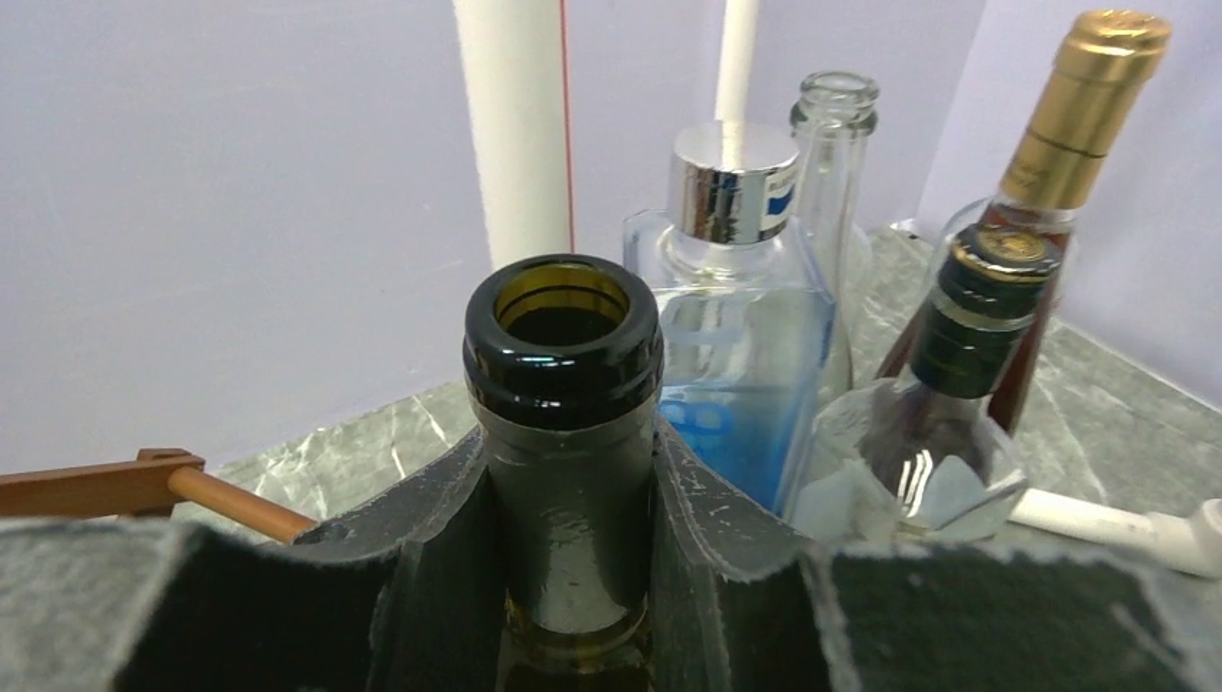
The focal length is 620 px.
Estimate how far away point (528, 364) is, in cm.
8.4
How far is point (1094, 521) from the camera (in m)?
0.401
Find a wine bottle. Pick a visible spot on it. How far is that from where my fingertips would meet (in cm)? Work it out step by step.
Where the fingertips would meet: pixel (583, 423), depth ≈ 14.9 cm
Wine bottle: pixel (582, 388), depth ≈ 8.6 cm
Forward = object depth - fingertip depth = 8.6 - 14.9 = -6.3 cm
Right of the fingertips ≈ 0.2 cm
Down from the fingertips ≈ -1.2 cm
Distance = √(forward² + right² + down²) = √((-6.3)² + 0.2² + (-1.2)²) = 6.4 cm
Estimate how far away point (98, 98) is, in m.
0.326
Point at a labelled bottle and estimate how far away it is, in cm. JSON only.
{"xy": [715, 251], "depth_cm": 17.0}
